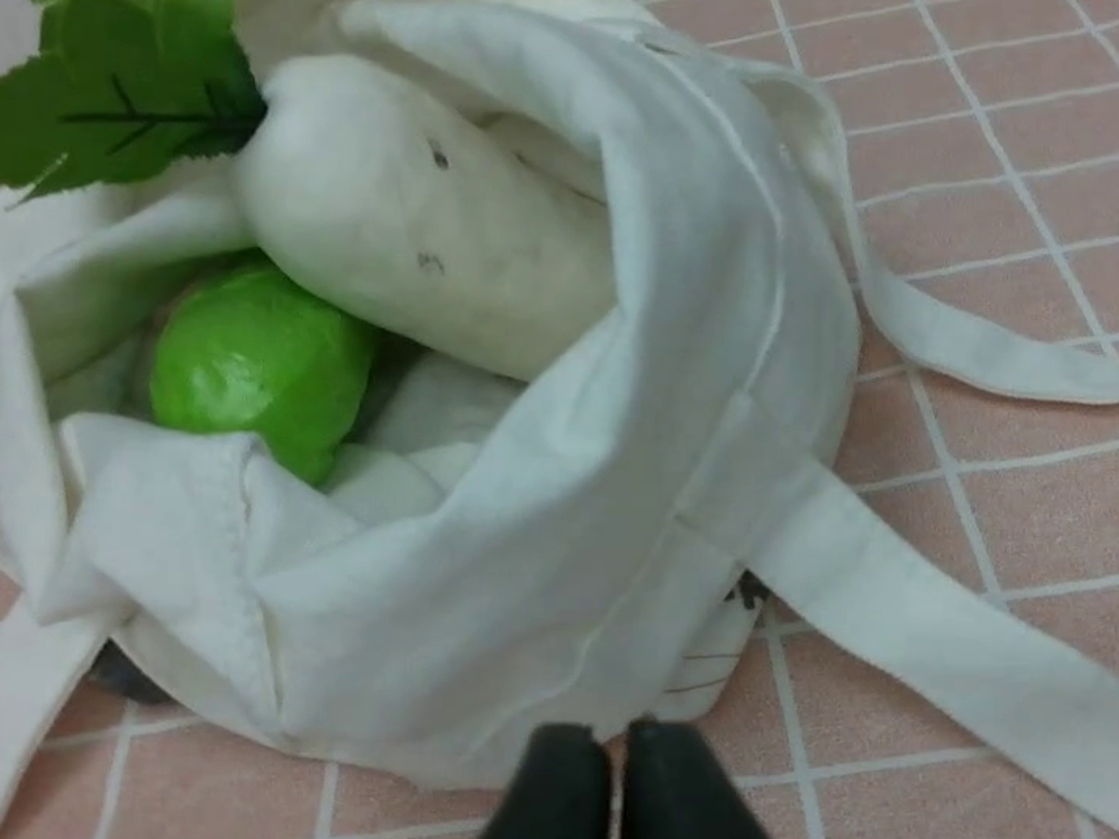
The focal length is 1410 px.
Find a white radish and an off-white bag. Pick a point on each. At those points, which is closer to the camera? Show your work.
White radish: at (402, 214), depth ≈ 31.0 cm
Off-white bag: at (458, 602), depth ≈ 22.9 cm
Compare the depths: 22.9 < 31.0
Closer: off-white bag
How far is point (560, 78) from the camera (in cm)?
26.5
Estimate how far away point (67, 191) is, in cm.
28.6
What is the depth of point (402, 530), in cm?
22.4
